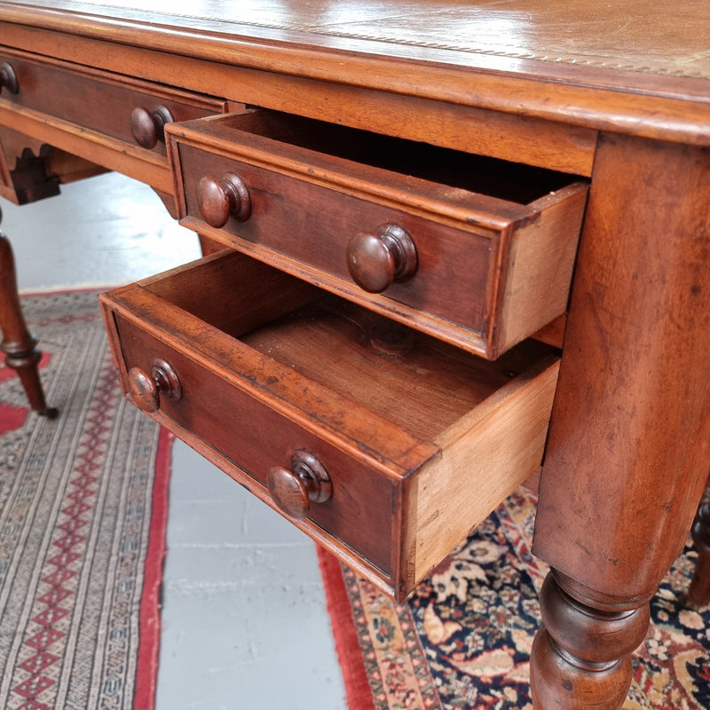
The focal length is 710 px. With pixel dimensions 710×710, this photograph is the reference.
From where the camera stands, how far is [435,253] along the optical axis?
409mm

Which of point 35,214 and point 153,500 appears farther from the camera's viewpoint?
point 35,214

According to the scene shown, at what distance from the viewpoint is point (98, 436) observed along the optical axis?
135 cm

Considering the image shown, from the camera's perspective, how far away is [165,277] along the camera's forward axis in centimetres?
62

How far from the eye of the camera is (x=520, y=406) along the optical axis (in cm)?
46

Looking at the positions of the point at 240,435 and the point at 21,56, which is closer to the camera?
the point at 240,435

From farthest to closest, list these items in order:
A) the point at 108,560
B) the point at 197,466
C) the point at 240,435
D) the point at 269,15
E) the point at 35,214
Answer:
the point at 35,214
the point at 197,466
the point at 108,560
the point at 269,15
the point at 240,435

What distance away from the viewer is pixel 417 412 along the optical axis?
0.58 meters

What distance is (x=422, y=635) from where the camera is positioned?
92cm

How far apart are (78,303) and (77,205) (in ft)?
3.13

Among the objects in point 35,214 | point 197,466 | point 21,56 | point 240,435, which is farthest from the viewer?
point 35,214

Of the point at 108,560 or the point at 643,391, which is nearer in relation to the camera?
the point at 643,391

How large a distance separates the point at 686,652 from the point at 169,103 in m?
0.89

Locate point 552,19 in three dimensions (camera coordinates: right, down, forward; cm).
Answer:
(17, -29, 62)

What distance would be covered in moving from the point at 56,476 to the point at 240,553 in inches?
15.9

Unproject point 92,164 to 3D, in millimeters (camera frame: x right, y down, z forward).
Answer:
(-411, -298, 1112)

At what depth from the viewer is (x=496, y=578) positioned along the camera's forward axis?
100 cm

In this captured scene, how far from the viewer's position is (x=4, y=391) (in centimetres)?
148

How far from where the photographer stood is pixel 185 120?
68cm

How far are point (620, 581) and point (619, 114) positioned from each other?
0.32 meters

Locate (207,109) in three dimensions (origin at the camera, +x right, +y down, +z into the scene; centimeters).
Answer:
(-13, -22, 64)

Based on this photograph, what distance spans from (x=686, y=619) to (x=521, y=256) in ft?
2.57

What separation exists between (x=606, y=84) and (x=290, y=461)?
0.29 metres
